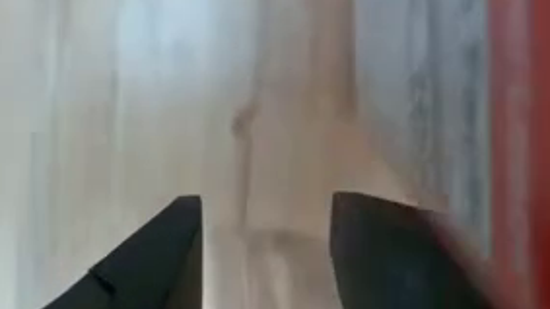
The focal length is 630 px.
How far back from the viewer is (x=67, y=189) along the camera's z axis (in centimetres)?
15.1

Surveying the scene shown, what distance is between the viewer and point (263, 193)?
0.492 feet

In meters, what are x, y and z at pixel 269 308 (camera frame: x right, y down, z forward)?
(-0.002, 0.037, 0.155)

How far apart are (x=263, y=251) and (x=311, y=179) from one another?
0.021 m

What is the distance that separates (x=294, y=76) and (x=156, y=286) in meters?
0.083

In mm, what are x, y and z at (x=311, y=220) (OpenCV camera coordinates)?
(8, 15, 151)

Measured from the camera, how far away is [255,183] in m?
0.150

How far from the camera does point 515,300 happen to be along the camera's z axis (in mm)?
70

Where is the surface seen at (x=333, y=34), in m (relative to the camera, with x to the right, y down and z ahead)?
(0.013, -0.027, 0.143)

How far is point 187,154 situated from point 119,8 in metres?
0.038

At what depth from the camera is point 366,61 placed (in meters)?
0.136

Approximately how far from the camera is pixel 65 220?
0.501 ft

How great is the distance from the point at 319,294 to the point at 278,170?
0.031m

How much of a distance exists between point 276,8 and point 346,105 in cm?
2.7

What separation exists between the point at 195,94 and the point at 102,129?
2.4 centimetres

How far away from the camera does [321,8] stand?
14.2 centimetres

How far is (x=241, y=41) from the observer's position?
14.4 centimetres

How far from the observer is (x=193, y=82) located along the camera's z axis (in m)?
0.146
